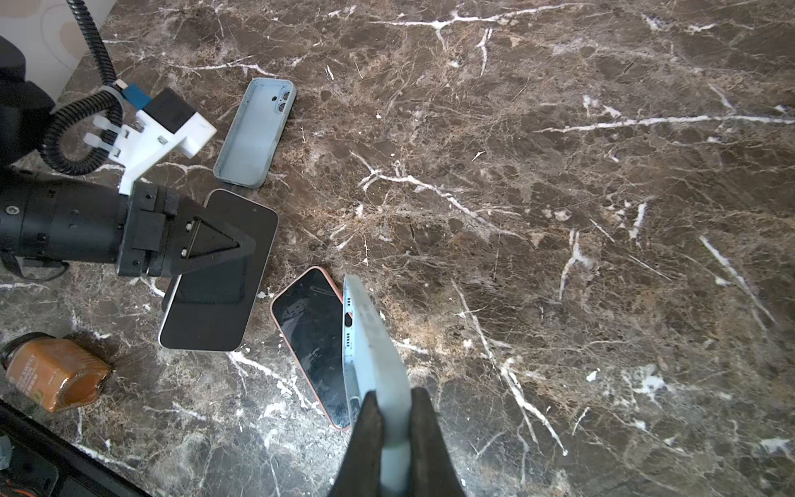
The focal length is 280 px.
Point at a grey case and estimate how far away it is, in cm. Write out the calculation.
Location: (241, 168)
Edges: (235, 184), (277, 79)
Apparent size = sqrt((277 - 235)**2 + (184 - 79)**2) = 113 px
Physical size ~ 15.4 cm
Depth = focal length * physical size / apparent size = 280 * 15.4 / 113 = 38.2 cm
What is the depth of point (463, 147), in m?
0.331
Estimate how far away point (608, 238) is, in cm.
28.2
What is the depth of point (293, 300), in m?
0.308
